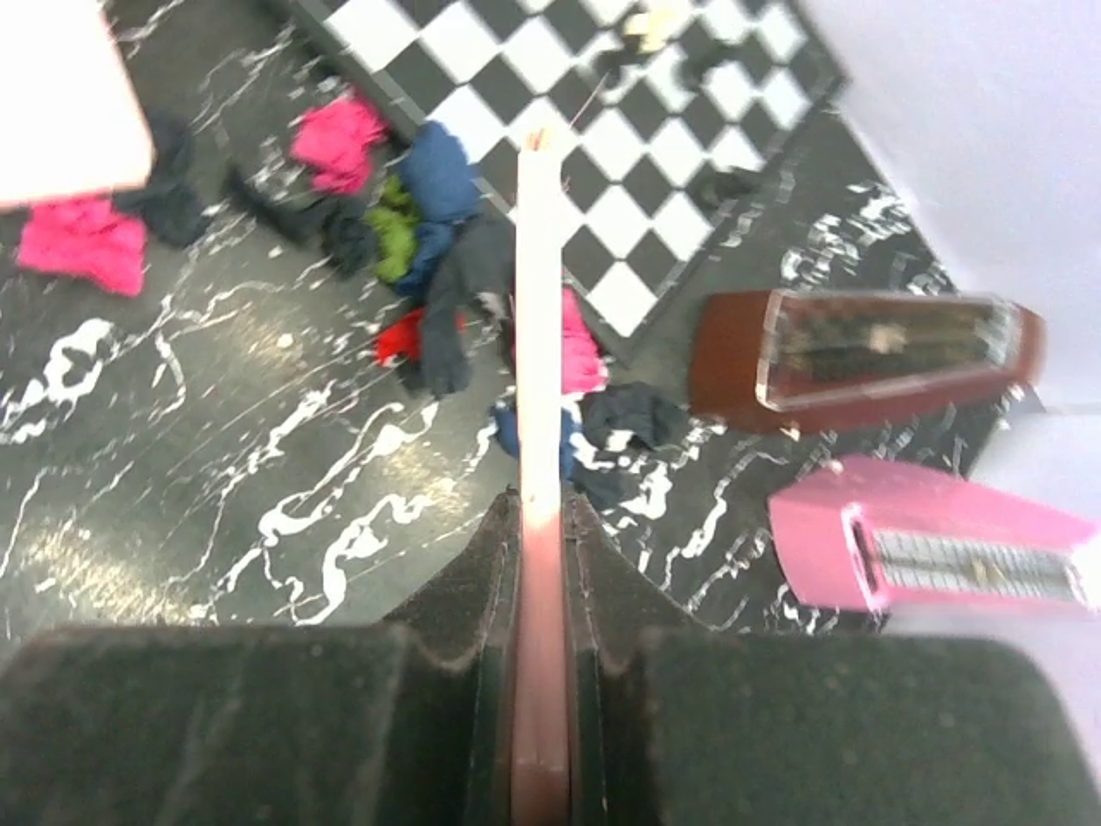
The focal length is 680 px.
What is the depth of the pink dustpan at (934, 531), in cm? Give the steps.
True size ≈ 9.3 cm
Edge pixels: (934, 470), (934, 603)
Apparent size = 603 − 470 = 133 px
Distance = focal length × true size / apparent size = 680 × 9.3 / 133 = 47.5 cm
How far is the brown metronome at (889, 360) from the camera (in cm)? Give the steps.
True size ≈ 20.5 cm
Edge pixels: (694, 360), (1041, 360)
Apparent size = 1041 − 694 = 347 px
Distance = focal length × true size / apparent size = 680 × 20.5 / 347 = 40.2 cm
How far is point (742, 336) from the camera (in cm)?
45.2
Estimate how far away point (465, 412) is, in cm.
41.6
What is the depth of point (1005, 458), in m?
0.649
